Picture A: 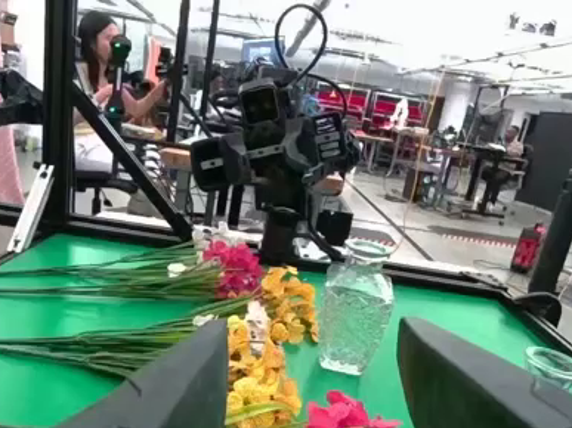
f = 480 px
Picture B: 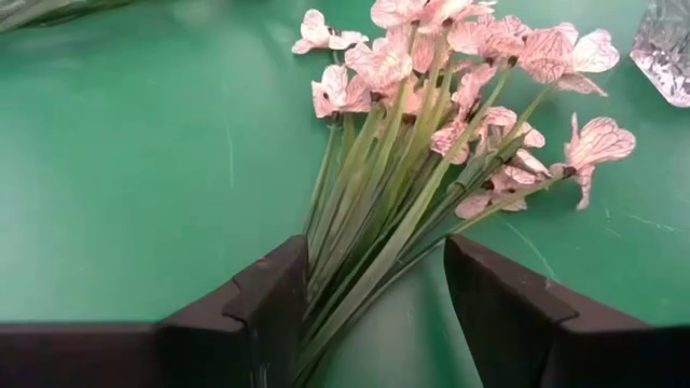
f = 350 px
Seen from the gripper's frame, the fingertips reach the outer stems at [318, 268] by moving 19 millimetres left, 9 millimetres down and 4 millimetres forward.
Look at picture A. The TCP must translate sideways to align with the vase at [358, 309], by 83 millimetres right.
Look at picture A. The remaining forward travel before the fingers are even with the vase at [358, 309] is 317 millimetres.
